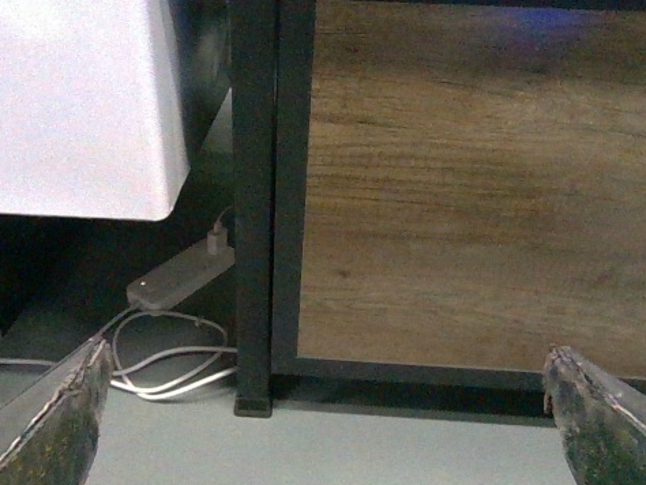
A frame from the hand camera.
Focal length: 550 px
The z-distance from the camera to the panel at (498,173) is 526 millimetres.
The scene depth at pixel (203,418) is 734 millimetres.
Along the camera's viewing axis, pixel (447,314) is 622 millimetres out.
The direct distance between pixel (419,164) and the panel at (498,173) works out to 75 millimetres.
From the camera's viewpoint, the closer of pixel (464,259) and pixel (265,418) is pixel (464,259).
The scene depth at pixel (499,297) is 606 millimetres.
Along the camera's viewing axis, pixel (419,164) is 522 millimetres out.
